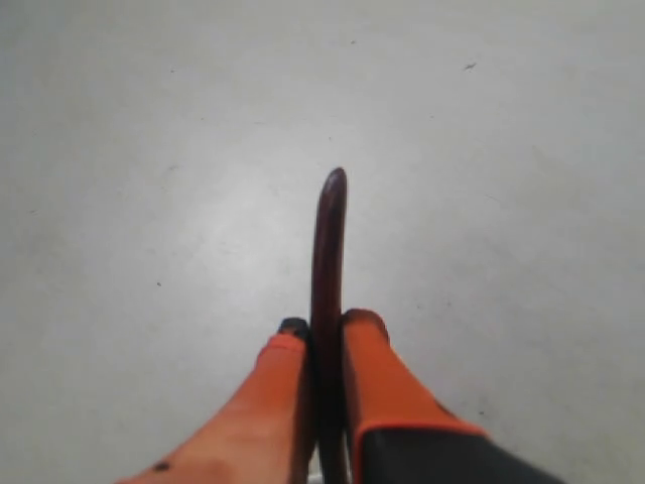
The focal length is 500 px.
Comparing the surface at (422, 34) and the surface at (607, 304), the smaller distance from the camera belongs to the surface at (607, 304).
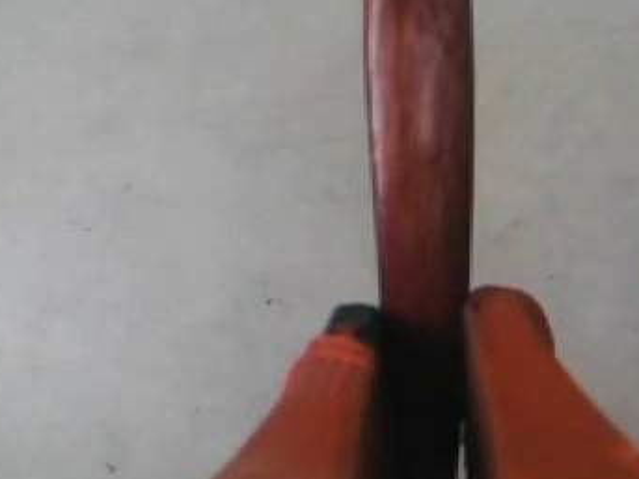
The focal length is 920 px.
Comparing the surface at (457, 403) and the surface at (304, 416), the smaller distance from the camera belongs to the surface at (304, 416).
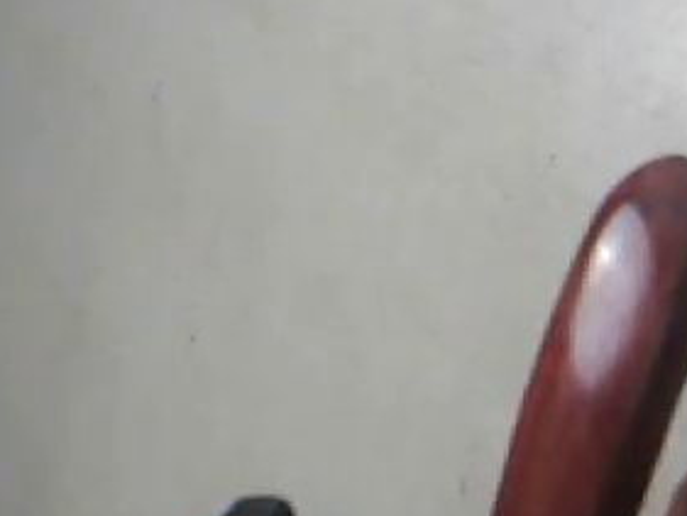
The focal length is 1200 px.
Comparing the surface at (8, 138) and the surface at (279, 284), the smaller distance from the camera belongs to the surface at (279, 284).
